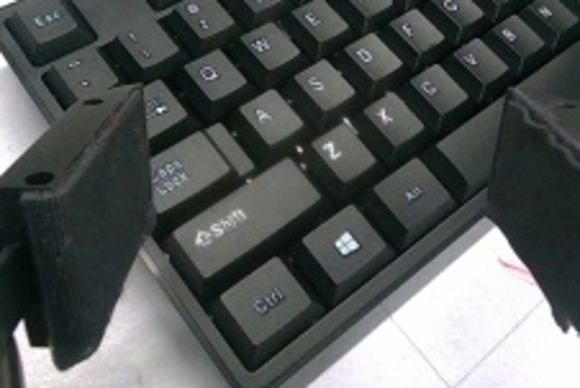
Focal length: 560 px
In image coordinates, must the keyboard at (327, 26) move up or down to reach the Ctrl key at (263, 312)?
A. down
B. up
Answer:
A. down
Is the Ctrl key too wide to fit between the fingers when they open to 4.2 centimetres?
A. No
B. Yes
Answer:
A. No
